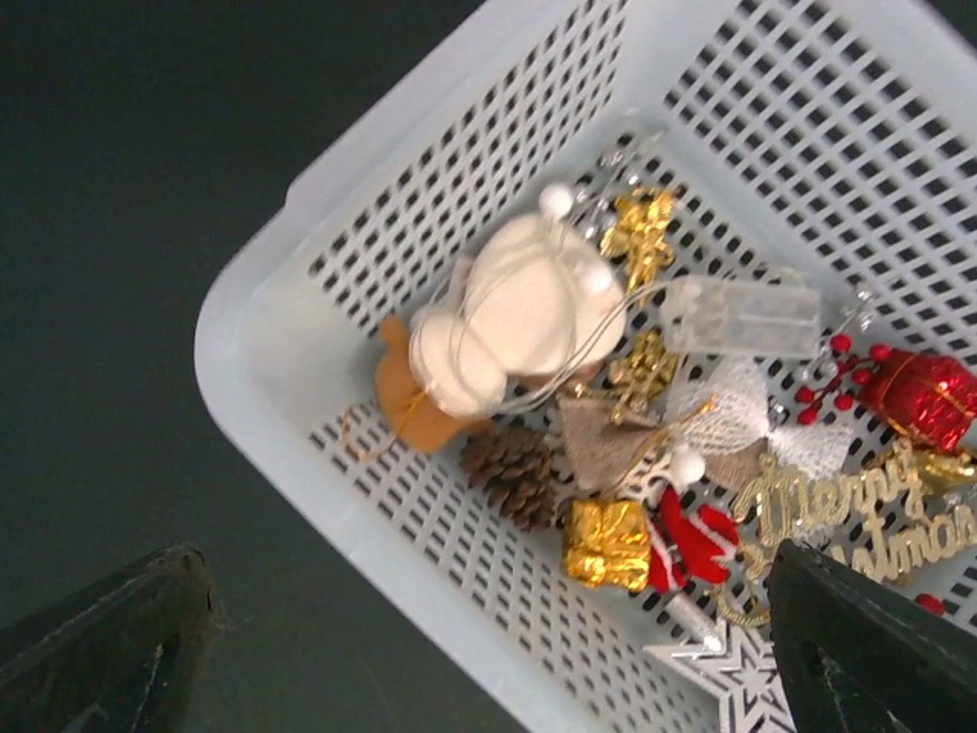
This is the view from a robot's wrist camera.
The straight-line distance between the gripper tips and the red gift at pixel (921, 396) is 0.262 m.
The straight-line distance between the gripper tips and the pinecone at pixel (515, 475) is 0.155 m.
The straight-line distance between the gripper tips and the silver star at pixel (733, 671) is 0.226 m.
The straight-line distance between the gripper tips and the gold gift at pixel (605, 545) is 0.161 m.
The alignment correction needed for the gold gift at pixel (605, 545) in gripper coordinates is 0.045 m right and 0.099 m down.
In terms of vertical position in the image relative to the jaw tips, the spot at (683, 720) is further down.
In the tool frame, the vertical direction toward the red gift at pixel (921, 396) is down.
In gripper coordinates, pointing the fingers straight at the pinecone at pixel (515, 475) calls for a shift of 0.008 m right and 0.076 m down.
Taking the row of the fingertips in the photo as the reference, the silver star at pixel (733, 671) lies below it.
